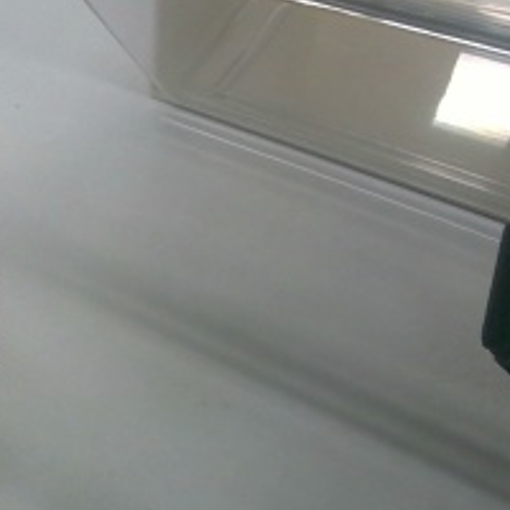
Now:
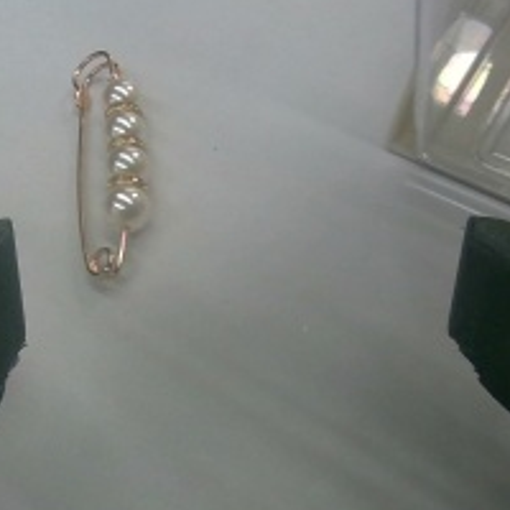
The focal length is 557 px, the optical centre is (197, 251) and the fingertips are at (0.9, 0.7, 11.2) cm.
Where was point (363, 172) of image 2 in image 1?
[132, 115]
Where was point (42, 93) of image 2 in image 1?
out of view
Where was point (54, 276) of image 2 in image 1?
out of view
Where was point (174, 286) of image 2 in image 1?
out of view
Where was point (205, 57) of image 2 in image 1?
[12, 36]
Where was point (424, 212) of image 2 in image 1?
[180, 142]
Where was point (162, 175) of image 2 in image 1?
out of view
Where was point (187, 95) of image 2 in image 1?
out of view
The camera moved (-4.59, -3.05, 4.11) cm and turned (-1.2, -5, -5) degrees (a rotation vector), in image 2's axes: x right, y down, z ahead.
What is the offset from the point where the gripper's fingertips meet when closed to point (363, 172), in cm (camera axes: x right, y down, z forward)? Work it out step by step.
Match in image 1: (132, 115)
Lens distortion: small
Corrected for the turn = (132, 115) rotated by (1.2, 5, 5) degrees = (193, 100)
Shift in x = 193 − 363 = -170 px
Pixels from centre = 193 − 197 = -4 px
Depth = (focal length × move right − pixels from centre × move ahead) ÷ shift = (557 × (-4.59) − (-4) × 4.11) ÷ (-170) = (-2556.63 − (-16.44)) ÷ (-170) = -2540.19 ÷ (-170) = 14.9 cm
Right of the camera = (x − centre x) × depth ÷ focal length = (363 − 197) × 14.9 ÷ 557 = 4.4 cm
Down from the camera = (y − centre y) × depth ÷ focal length = (172 − 251) × 14.9 ÷ 557 = -2.1 cm
From the fingertips = (right, down, depth) − fingertips = (4.4, -2.1, 14.9) − (0.9, 0.7, 11.2) = (3.5, -2.8, 3.7) cm
Between the fingers? no
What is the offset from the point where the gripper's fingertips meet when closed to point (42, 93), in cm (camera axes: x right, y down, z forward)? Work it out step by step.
Match in image 1: out of view, so can't triangulate
Depth by eye ≈ 16.8 cm
Right of the camera = (x − centre x) × depth ÷ focal length = (42 − 197) × 16.8 ÷ 557 = -4.7 cm
Down from the camera = (y − centre y) × depth ÷ focal length = (93 − 251) × 16.8 ÷ 557 = -4.8 cm
From the fingertips = (right, down, depth) − fingertips = (-4.7, -4.8, 16.8) − (0.9, 0.7, 11.2) = (-5.6, -5.5, 5.6) cm
Between the fingers? no
